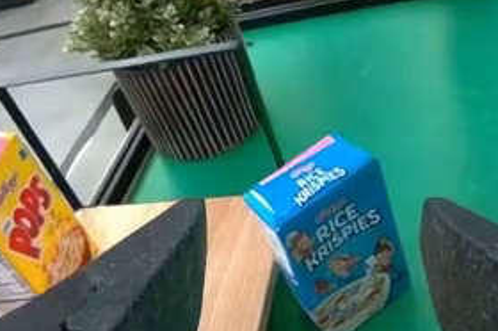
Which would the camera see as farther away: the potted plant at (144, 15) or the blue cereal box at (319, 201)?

potted plant

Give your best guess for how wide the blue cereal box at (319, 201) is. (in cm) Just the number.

7.5

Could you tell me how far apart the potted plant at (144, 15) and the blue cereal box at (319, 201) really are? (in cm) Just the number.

25.3

